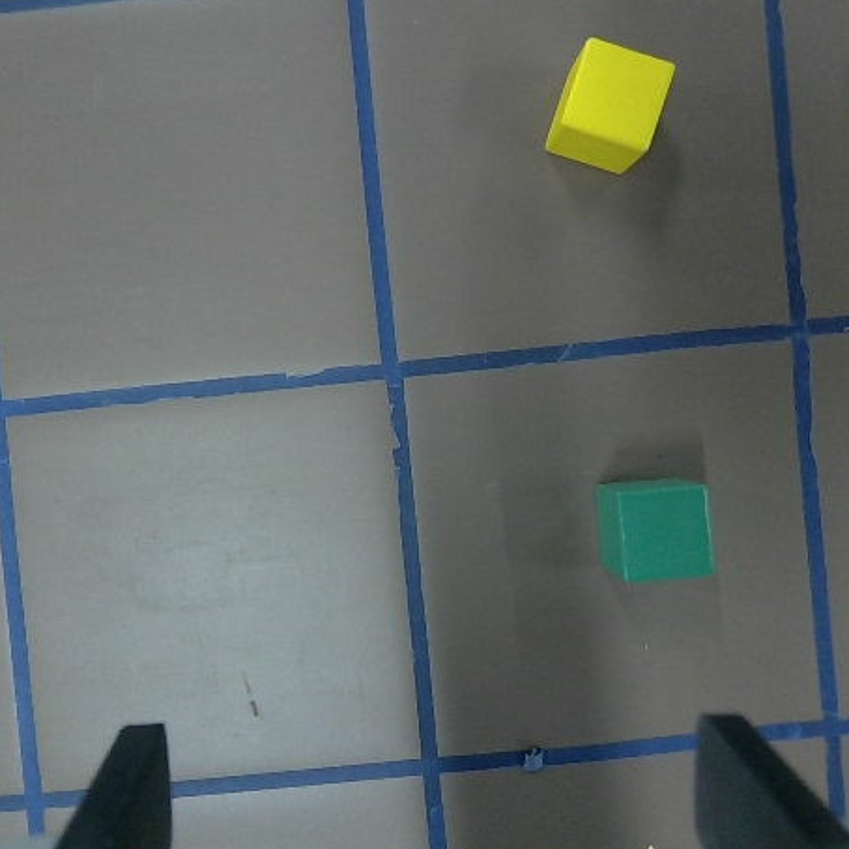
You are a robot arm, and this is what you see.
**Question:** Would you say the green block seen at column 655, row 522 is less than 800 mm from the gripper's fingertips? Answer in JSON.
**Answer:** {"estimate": true}

